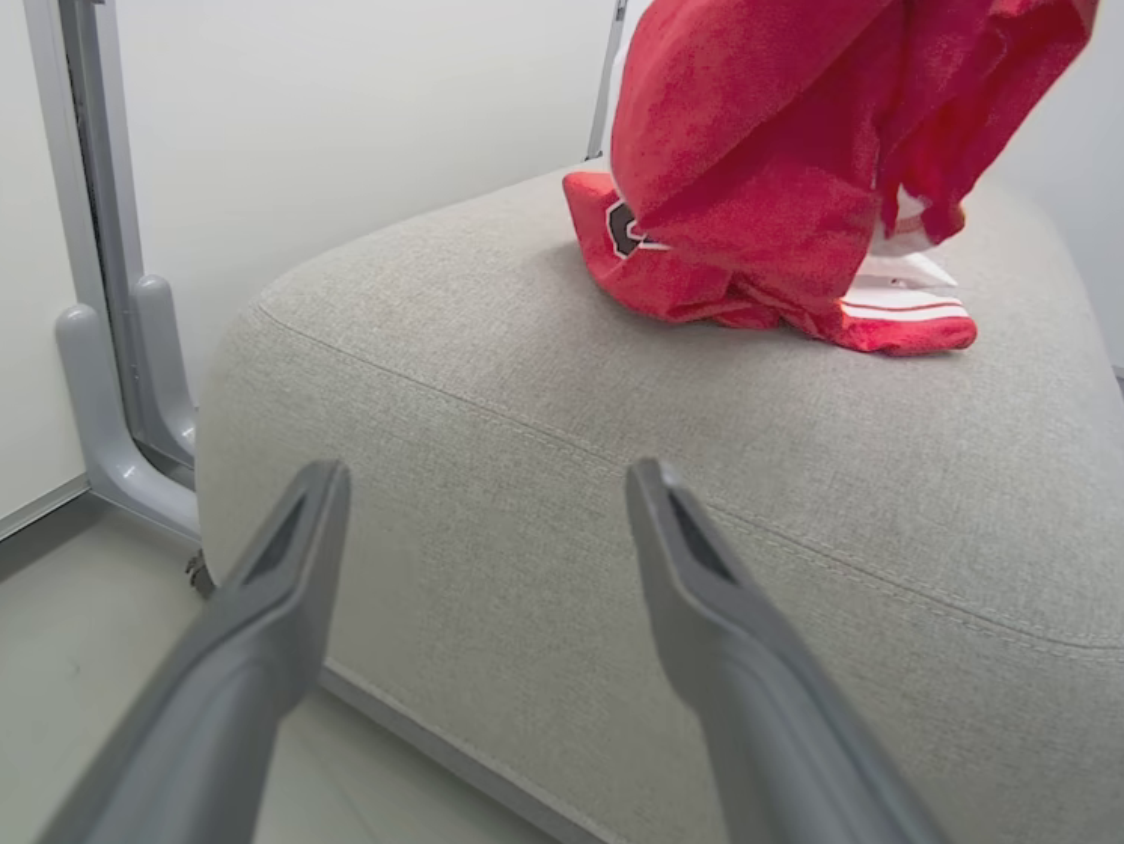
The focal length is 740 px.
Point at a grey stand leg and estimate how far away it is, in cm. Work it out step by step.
Pixel: (122, 477)
Endpoints: (57, 326), (160, 527)
Apparent span = sqrt((160 - 57)**2 + (527 - 326)**2) = 226 px
Physical span ~ 19.5 cm
Depth = focal length * physical span / apparent span = 740 * 19.5 / 226 = 63.8 cm
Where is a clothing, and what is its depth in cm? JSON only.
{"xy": [818, 110], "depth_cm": 29.0}
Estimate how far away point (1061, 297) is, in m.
0.564
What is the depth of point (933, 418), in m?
0.364
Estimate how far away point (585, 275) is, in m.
0.461
